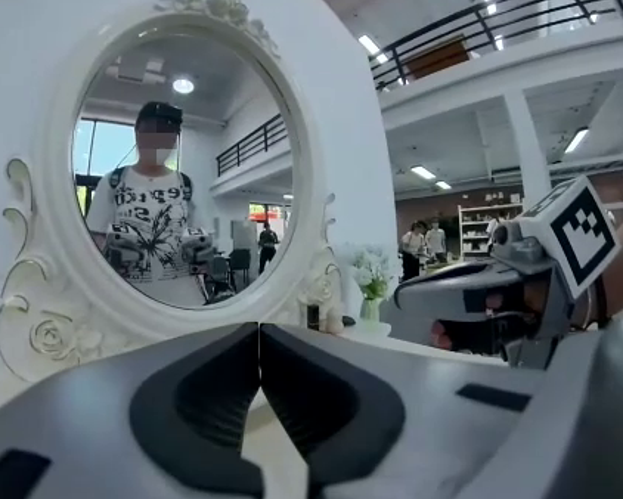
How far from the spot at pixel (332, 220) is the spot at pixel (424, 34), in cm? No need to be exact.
Around 370 centimetres.
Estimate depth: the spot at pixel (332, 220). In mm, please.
Around 553 millimetres.
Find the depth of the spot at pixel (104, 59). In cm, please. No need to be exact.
Around 17 centimetres.
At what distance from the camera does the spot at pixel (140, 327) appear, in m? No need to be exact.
Around 0.25 metres.
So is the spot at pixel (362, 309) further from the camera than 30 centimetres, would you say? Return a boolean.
True
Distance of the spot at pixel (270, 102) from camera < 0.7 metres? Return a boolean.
True
